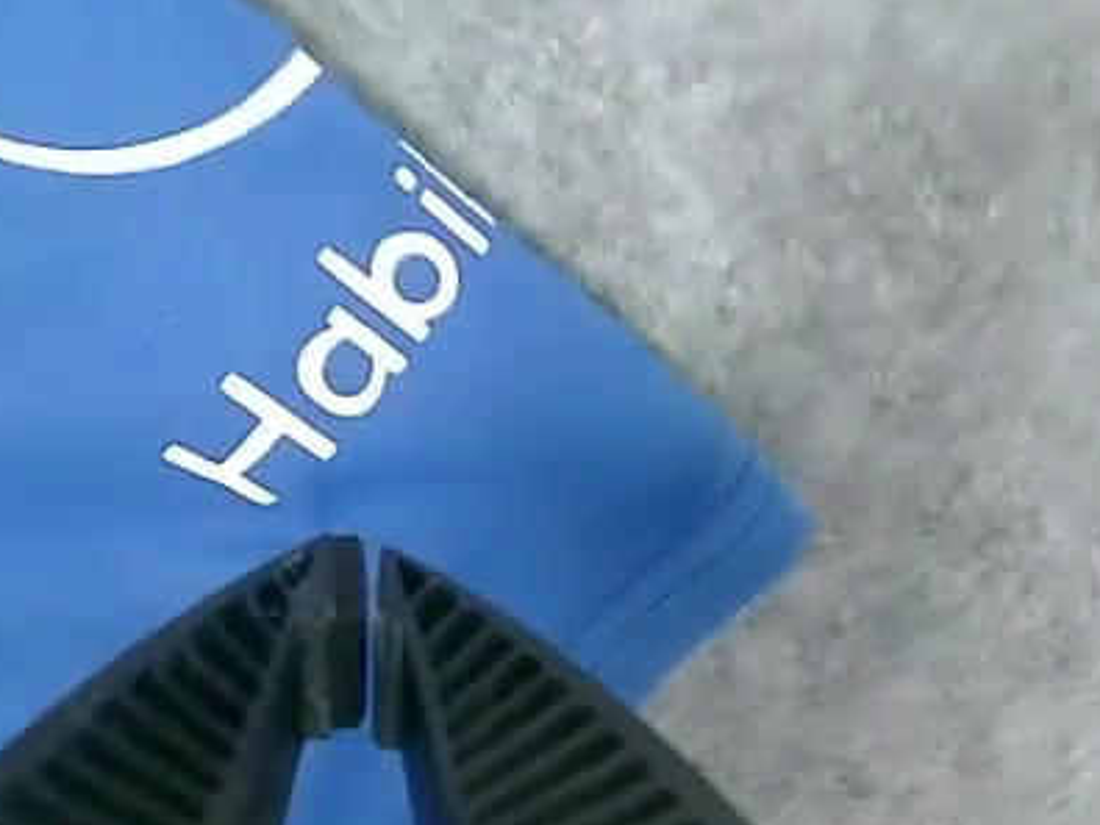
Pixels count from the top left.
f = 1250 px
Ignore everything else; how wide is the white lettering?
Approximately 0.6 inches
